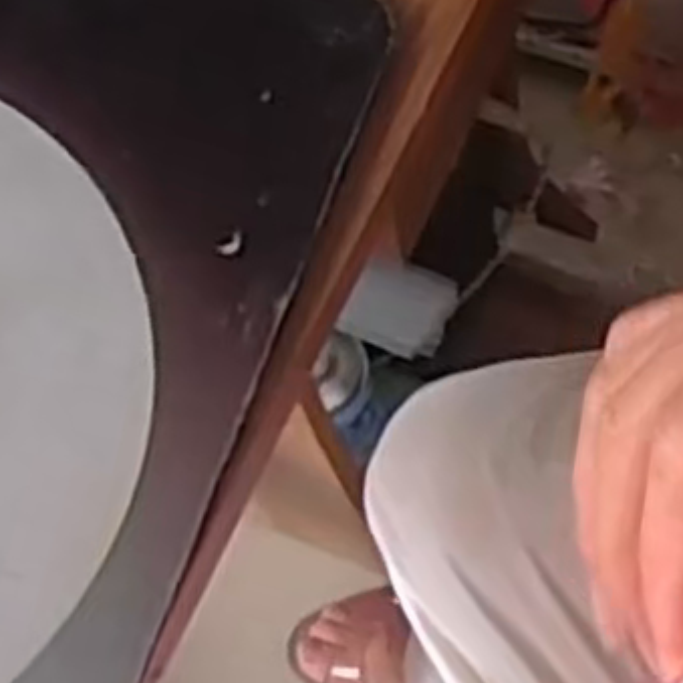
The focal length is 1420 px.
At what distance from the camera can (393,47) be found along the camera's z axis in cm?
33.5

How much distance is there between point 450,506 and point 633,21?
0.579 metres

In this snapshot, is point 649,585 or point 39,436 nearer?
point 649,585

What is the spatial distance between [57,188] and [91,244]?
0.057 ft

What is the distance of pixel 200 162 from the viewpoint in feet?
1.079

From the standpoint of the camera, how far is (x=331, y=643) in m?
0.955

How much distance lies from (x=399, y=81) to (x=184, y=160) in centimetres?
5.4

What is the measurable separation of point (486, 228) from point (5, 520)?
65.7cm

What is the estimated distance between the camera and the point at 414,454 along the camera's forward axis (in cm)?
55.0

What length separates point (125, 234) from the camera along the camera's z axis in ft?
1.063

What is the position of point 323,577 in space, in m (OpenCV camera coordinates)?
(-0.012, 0.164, 0.995)

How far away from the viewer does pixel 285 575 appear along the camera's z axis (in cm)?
99.5

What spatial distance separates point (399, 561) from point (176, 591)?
287 mm

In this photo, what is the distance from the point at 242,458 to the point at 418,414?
258 millimetres

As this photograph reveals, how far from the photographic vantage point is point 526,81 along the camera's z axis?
1.083m

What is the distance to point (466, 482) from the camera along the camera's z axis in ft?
1.741

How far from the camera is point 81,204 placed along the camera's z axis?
329 millimetres

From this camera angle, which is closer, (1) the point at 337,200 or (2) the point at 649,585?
(2) the point at 649,585

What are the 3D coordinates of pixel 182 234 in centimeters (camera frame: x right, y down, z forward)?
(-3.6, -2.4, 32.3)

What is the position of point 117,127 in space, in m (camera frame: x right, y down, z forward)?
(-0.052, -0.050, 0.334)
